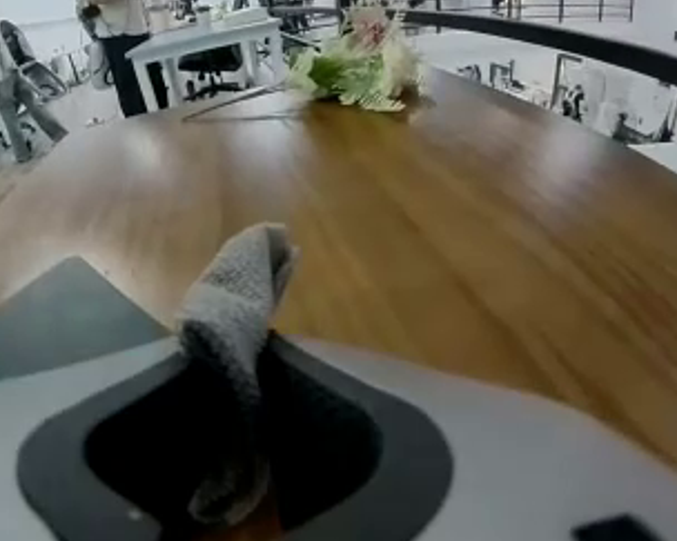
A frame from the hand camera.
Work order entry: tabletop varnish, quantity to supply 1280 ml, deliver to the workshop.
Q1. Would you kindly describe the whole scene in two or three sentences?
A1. A shiny brown wooden table fills most of the view, with pale and pink flowers and green leaves lying toward its far end. In the foreground, a grey, soft-looking item sits at the dark opening of the light-coloured gripper. Behind the table is a bright room with a white table, a dark chair and people partly in view.

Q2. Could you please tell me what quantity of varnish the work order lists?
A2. 1280 ml

Q3. Estimate depth: the spot at pixel (417, 332). (in inches) Just the number.
A3. 6.1

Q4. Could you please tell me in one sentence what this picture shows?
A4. A gripper-mounted camera looks across a wooden tabletop, with a grey fabric-like item in front and a bunch of flowers farther back.

Q5. How far away does the cloth at pixel (234, 281) sit from the point where this was shot (inches)? Just the number.
A5. 4.2

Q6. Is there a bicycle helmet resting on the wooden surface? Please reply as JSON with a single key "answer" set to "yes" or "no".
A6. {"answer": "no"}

